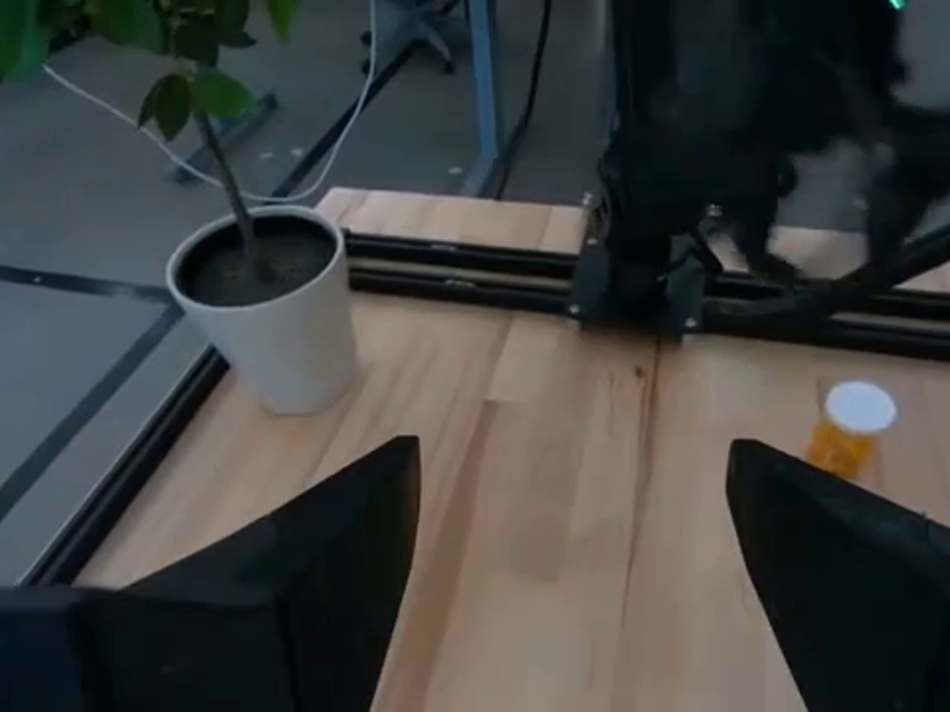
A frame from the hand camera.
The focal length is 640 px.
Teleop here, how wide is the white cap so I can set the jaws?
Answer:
I'd estimate 4.6 centimetres.
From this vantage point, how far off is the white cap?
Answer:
About 45.5 centimetres.
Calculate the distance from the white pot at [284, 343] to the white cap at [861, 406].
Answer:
I get 42.6 centimetres.
